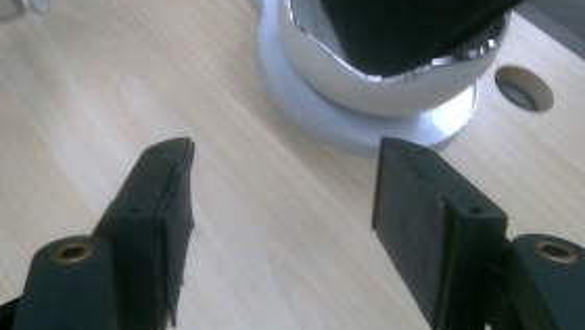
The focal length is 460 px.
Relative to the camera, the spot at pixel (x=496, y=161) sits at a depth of 0.332 m.
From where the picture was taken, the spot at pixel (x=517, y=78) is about 0.397 m away.
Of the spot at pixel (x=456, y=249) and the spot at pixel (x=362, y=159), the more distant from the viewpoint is the spot at pixel (x=362, y=159).
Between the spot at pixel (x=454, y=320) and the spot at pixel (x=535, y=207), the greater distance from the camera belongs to the spot at pixel (x=535, y=207).
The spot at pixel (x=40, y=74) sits 0.277 m from the camera.
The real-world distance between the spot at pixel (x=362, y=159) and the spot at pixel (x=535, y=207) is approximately 0.119 m.
